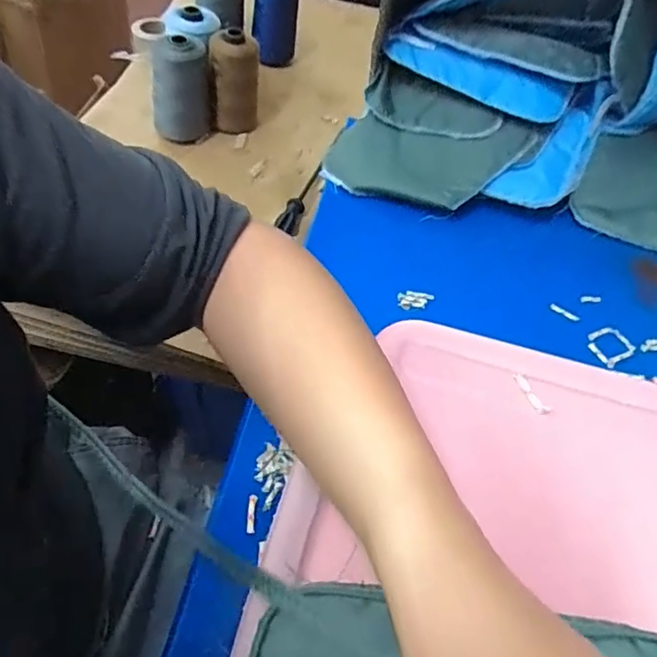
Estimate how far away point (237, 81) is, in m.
0.65
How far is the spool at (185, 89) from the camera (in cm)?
65.9
